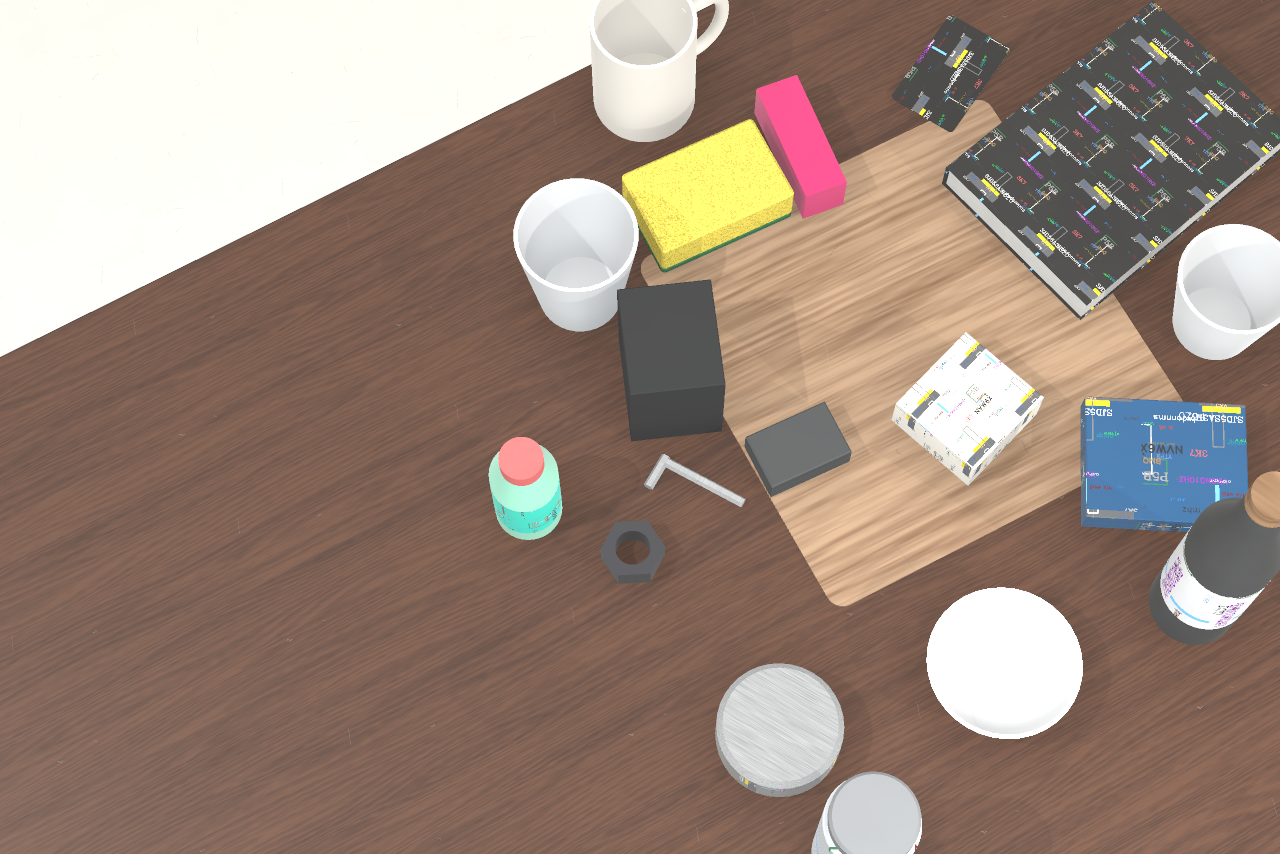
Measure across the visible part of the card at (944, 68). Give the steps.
Physical size ≈ 5.3 cm
Endpoints: (922, 53), (979, 93)
Apparent size = √((979 - 922)² + (93 - 53)²) = 70 px
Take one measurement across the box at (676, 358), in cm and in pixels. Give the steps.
Physical size ≈ 6.6 cm
Endpoints: (622, 365), (720, 354)
Apparent size = √((720 - 622)² + (365 - 354)²) = 99 px
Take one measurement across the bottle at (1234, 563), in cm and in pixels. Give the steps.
Physical size ≈ 5.9 cm
Endpoints: (1191, 526), (1263, 588)
Apparent size = √((1263 - 1191)² + (588 - 526)²) = 95 px
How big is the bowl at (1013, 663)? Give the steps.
Physical size ≈ 10.4 cm
Endpoints: (927, 663), (1082, 663)
Apparent size = 1082 - 927 = 155 px
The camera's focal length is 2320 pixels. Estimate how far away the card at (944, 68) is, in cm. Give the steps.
Depth = focal length × physical size / apparent size = 2320 × 5.3 / 70 = 175.7 cm
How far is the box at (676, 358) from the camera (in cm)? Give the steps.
Depth = focal length × physical size / apparent size = 2320 × 6.6 / 99 = 154.7 cm
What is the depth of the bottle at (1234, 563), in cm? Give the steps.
Depth = focal length × physical size / apparent size = 2320 × 5.9 / 95 = 144.1 cm
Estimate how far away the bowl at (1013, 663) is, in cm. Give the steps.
Depth = focal length × physical size / apparent size = 2320 × 10.4 / 155 = 155.7 cm
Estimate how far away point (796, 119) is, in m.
1.690
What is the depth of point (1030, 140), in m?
1.694
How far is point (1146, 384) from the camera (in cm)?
165.6
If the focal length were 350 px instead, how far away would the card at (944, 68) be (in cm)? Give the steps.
Depth = focal length × physical size / apparent size = 350 × 5.3 / 70 = 26.5 cm
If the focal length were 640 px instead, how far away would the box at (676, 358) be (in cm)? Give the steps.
Depth = focal length × physical size / apparent size = 640 × 6.6 / 99 = 42.7 cm
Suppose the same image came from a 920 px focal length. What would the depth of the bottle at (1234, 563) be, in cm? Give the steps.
Depth = focal length × physical size / apparent size = 920 × 5.9 / 95 = 57.1 cm
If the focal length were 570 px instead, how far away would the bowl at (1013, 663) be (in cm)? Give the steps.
Depth = focal length × physical size / apparent size = 570 × 10.4 / 155 = 38.2 cm
